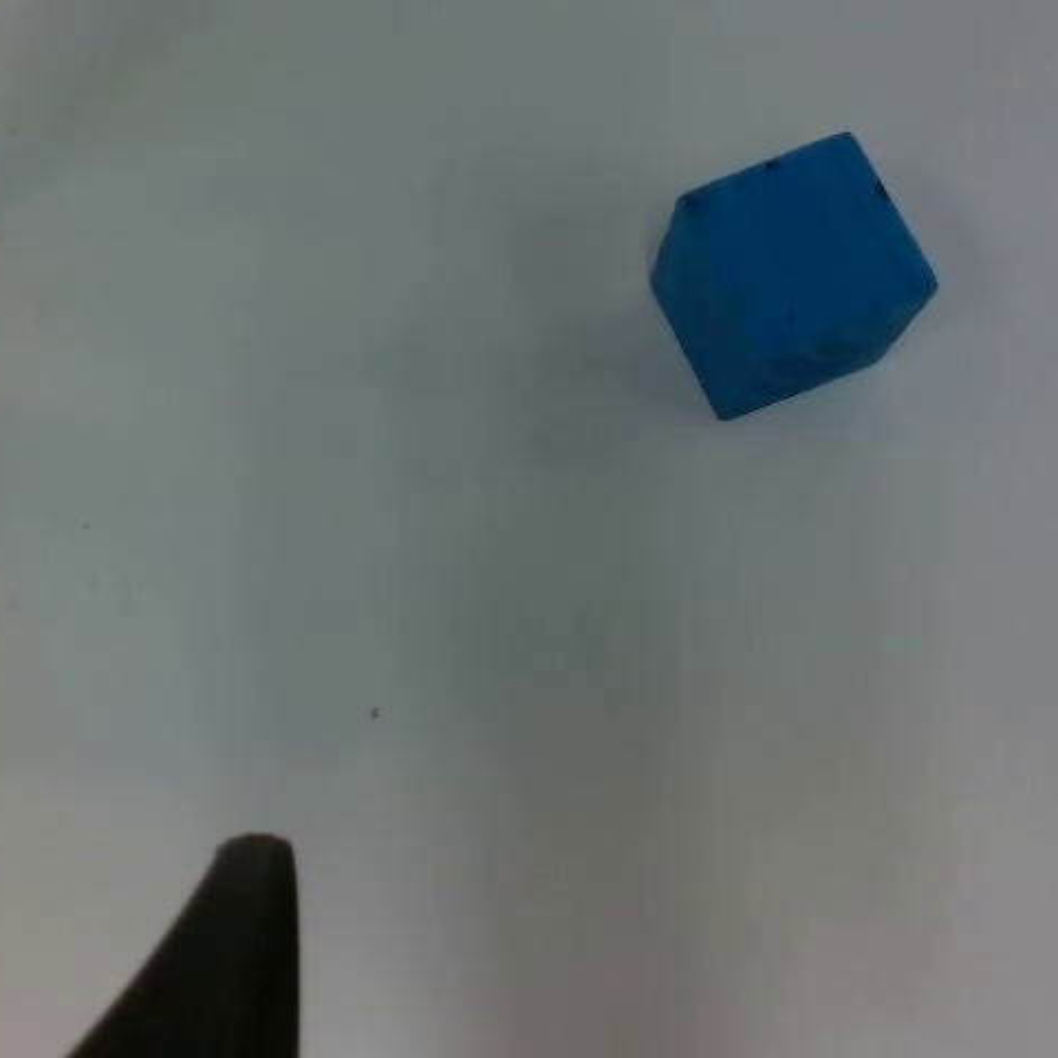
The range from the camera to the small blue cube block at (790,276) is 34.4 centimetres.
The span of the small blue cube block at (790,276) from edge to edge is 6.5 centimetres.
